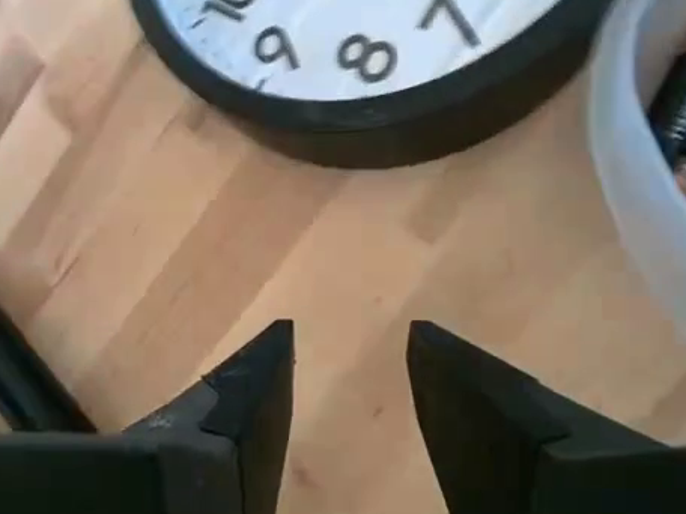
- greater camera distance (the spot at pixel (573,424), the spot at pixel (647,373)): the spot at pixel (647,373)
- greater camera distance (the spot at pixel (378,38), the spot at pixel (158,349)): the spot at pixel (158,349)
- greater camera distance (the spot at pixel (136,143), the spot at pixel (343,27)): the spot at pixel (136,143)
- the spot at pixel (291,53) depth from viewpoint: 18 cm
